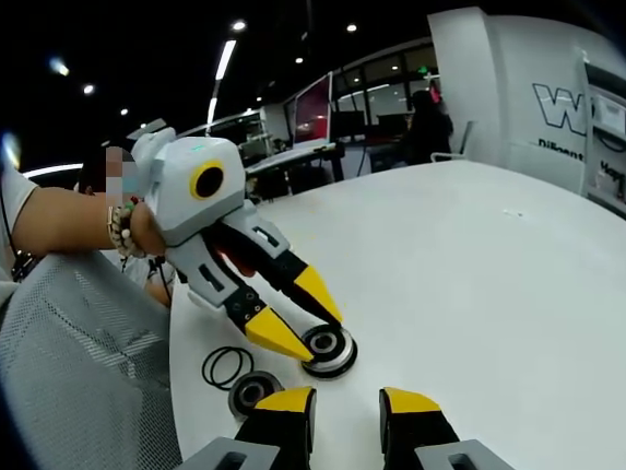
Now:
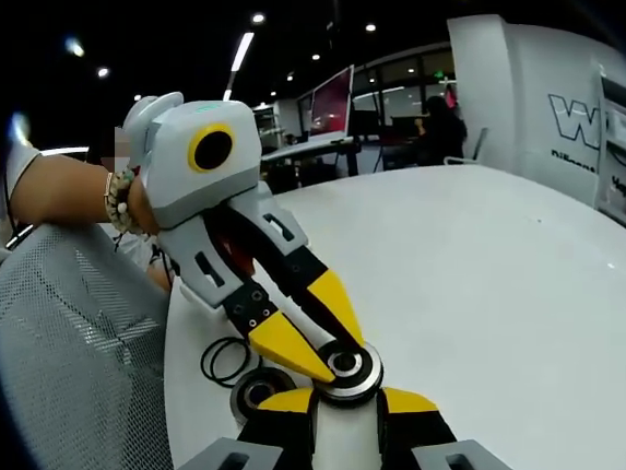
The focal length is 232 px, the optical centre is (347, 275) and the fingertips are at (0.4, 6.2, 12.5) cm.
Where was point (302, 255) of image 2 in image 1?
[287, 257]
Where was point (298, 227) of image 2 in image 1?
[281, 235]
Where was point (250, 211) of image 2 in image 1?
[241, 225]
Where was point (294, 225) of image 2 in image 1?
[277, 234]
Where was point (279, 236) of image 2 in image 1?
[266, 243]
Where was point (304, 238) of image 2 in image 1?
[286, 244]
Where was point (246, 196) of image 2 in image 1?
[236, 213]
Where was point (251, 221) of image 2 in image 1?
[242, 233]
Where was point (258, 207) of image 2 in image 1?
[246, 221]
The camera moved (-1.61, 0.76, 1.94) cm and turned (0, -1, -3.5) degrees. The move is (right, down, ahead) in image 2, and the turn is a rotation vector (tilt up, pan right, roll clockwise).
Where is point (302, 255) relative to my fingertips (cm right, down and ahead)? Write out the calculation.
Match in image 1: (287, 257)
Lens distortion: too large to triangulate
Depth ≈ 13.7 cm
Right of the camera = (x − centre x) × depth ÷ focal length = (302 − 347) × 13.7 ÷ 232 = -2.7 cm
Down from the camera = (y − centre y) × depth ÷ focal length = (255 − 275) × 13.7 ÷ 232 = -1.2 cm
Offset = (right, down, depth) − fingertips = (-2.7, -1.2, 13.7) − (0.4, 6.2, 12.5) = (-3.1, -7.4, 1.2) cm
Is that point where the fingertips would close? no
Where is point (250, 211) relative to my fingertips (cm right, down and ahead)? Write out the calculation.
Match in image 1: (241, 225)
Lens distortion: small
With the camera's turn undone = (241, 225) rotated by (0, 1, 3.5) degrees = (249, 219)
Disparity in y = 219 − 211 = 8 px, too small to triangulate
Depth ≈ 13.8 cm
Right of the camera ≈ -6.3 cm
Down from the camera ≈ -4.2 cm
Offset = (right, down, depth) − fingertips = (-6.3, -4.2, 13.8) − (0.4, 6.2, 12.5) = (-6.7, -10.4, 1.3) cm
Is that point where the fingertips would close? no
